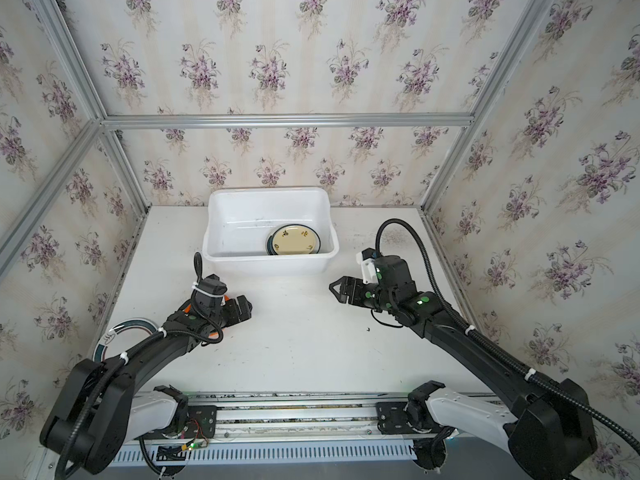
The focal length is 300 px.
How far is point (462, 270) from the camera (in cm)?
107.8
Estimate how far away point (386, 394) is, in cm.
80.4
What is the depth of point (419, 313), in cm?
56.6
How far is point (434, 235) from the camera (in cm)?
121.9
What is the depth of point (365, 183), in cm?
122.9
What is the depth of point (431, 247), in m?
1.125
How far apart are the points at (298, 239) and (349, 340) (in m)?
0.372
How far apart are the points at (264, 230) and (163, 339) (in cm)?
66.3
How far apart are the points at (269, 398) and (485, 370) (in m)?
0.533
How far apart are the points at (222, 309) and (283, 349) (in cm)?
23.4
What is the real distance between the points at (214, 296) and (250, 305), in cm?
19.2
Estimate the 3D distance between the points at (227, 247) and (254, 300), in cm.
23.4
